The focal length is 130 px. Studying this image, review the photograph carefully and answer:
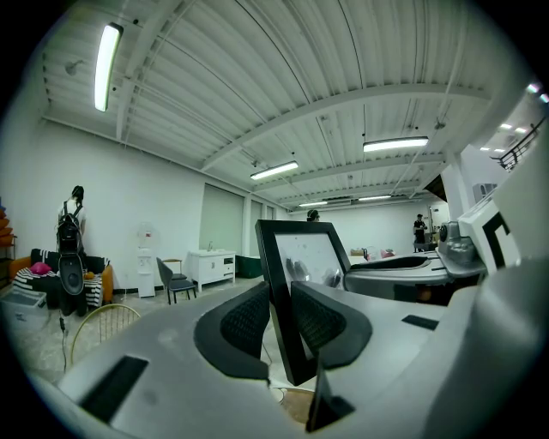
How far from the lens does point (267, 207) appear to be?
497.0 cm

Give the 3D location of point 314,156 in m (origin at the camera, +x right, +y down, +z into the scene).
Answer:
(0.807, -1.342, 2.562)

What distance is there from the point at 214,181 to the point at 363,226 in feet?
17.12

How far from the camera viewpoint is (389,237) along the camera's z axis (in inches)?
152.70

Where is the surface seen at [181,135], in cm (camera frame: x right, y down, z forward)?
(-168.1, -148.6, 174.5)

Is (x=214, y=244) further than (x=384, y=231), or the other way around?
(x=384, y=231)

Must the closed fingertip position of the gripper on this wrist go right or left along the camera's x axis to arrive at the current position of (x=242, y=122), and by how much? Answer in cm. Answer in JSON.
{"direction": "left", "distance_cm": 53.6}

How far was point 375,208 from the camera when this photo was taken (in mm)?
4139

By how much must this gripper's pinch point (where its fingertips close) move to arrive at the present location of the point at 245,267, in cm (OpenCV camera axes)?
(-83.9, 126.6, 320.1)

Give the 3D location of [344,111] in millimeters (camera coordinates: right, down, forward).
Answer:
(952, -1523, 1385)

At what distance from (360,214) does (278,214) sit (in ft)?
10.39

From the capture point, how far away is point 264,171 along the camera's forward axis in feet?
8.77

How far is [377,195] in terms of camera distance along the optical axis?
4.07m

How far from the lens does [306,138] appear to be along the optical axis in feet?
6.72

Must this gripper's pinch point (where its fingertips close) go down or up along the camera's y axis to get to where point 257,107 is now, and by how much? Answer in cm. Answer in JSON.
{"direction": "up", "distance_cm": 158.3}

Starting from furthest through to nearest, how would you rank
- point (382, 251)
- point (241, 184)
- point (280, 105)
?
point (241, 184) > point (382, 251) > point (280, 105)

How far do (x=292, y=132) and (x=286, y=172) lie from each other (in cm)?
140.7

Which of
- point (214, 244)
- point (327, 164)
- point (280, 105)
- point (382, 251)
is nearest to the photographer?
point (280, 105)

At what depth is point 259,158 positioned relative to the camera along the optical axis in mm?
2668

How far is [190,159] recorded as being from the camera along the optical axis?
2.44 m

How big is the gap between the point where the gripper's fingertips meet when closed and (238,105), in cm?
209.9

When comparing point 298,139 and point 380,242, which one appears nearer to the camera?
point 298,139

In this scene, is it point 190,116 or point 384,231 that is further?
point 384,231

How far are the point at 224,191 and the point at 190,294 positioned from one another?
2811 mm

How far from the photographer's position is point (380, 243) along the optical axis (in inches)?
158.27

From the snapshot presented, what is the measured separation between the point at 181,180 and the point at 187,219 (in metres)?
0.88

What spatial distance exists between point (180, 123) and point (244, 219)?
10.308ft
